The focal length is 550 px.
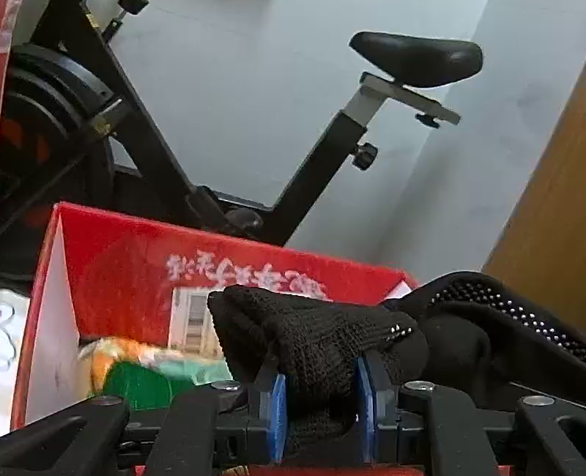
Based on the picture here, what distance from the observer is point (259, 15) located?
1.190 meters

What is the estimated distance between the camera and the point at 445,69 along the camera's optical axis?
2.916 ft

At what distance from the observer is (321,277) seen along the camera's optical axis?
461 millimetres

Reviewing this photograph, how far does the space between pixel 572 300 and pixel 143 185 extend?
0.828 metres

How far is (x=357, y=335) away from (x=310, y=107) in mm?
1183

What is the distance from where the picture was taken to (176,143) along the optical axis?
1.299m

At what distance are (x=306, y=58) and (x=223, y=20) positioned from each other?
214mm

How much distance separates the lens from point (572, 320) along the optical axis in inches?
32.26

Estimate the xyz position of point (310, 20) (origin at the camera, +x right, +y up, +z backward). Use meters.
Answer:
(0.036, 0.504, -1.199)

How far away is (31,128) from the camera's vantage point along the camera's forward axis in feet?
3.193

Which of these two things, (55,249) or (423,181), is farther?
(423,181)

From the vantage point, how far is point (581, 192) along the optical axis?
726 millimetres

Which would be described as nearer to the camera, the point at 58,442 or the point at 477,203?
the point at 58,442

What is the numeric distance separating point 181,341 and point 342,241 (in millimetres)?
1006

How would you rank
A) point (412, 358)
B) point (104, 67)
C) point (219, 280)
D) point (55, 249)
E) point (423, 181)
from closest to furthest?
1. point (412, 358)
2. point (55, 249)
3. point (219, 280)
4. point (104, 67)
5. point (423, 181)

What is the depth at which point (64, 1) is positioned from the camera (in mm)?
896

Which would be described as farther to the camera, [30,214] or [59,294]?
[30,214]

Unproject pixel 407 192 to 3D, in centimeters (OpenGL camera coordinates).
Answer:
(28.7, 11.5, -135.2)

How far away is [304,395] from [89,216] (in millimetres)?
299

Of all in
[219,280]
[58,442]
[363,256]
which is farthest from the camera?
[363,256]

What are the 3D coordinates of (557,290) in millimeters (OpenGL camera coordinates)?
(419, -84, -794)

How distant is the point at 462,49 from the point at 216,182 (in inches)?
27.33

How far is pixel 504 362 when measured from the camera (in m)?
0.184
